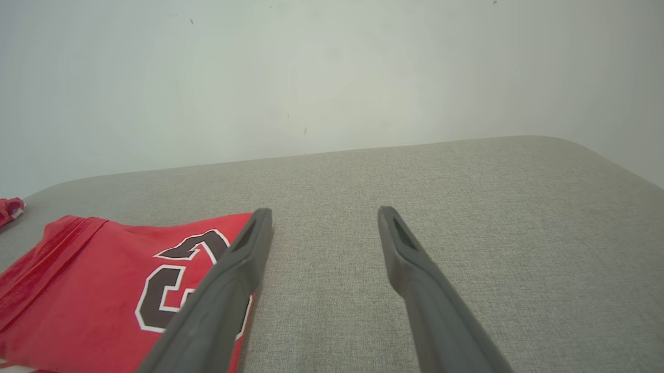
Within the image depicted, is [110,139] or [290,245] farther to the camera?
[110,139]

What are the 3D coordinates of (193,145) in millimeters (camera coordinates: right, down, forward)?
(-340, -100, 668)

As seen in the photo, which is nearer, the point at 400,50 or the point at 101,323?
the point at 101,323

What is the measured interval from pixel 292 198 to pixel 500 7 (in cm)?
52.1

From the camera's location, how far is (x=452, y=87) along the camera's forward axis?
560 millimetres

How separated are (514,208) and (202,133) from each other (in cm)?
64.5

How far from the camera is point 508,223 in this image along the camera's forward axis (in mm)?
243

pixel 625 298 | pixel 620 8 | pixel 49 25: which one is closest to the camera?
pixel 625 298

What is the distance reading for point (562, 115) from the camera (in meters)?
0.560

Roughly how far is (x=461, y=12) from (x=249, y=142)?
1.668 ft

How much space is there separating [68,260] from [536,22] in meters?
0.767

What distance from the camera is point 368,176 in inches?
13.96

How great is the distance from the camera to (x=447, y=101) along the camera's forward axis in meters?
0.572

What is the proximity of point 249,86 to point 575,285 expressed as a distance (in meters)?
0.617

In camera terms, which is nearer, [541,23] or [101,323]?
[101,323]

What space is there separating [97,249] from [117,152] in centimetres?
60.4

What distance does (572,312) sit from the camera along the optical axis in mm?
166

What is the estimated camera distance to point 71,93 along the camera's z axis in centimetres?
63.8

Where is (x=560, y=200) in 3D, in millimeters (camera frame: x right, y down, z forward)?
(237, 15, 267)

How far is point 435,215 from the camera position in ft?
0.870

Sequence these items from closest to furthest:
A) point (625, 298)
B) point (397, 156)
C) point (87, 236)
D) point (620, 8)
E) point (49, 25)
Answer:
point (625, 298) → point (87, 236) → point (397, 156) → point (620, 8) → point (49, 25)

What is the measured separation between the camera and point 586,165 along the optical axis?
331mm

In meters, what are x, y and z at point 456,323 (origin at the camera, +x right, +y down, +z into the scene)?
(0.030, 0.033, 0.060)
